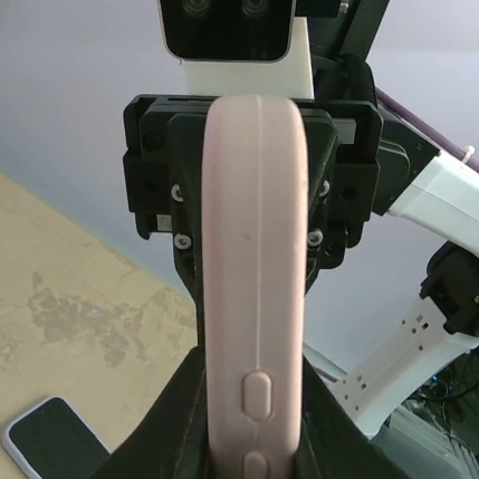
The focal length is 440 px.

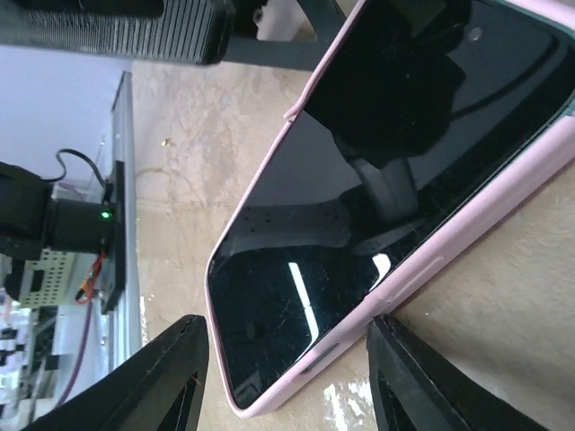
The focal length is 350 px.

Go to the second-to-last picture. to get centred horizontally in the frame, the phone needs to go right.
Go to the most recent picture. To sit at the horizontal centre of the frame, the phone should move left.
